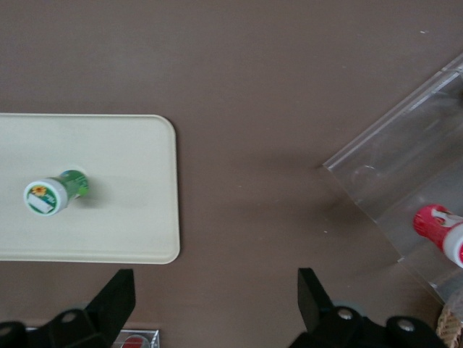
For alignment with the red-lidded bottle @ (441, 234), the direction of travel is right.
Along where the gripper points, the separation between its tips and the red-lidded bottle @ (441, 234) is 18.3 cm.
